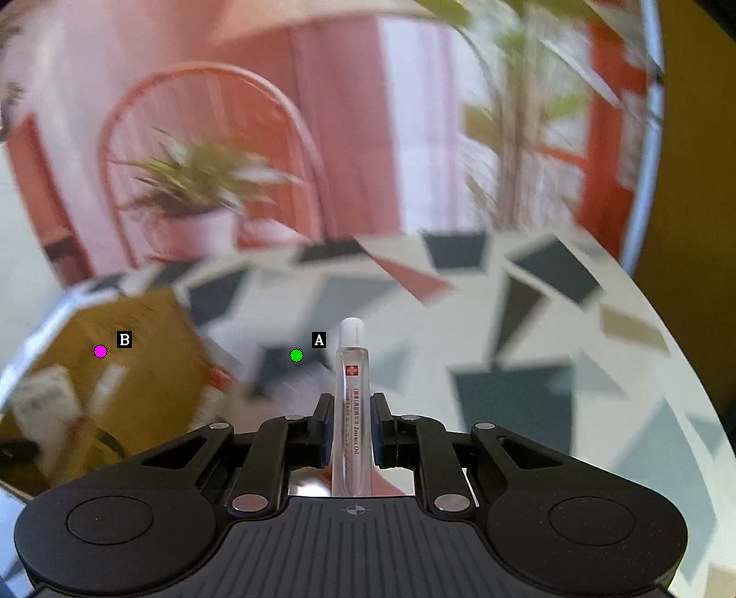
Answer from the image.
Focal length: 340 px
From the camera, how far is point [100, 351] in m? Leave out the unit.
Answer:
0.305
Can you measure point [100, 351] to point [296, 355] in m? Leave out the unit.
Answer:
0.227
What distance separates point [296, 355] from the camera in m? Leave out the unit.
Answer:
0.336
